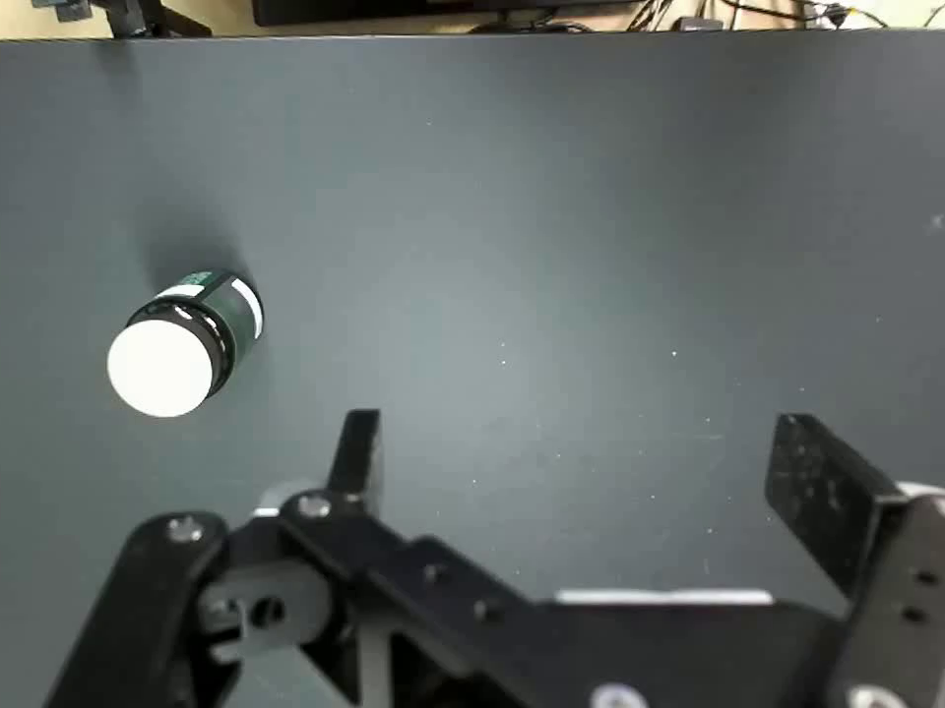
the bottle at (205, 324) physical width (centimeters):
6
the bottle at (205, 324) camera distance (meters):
0.40
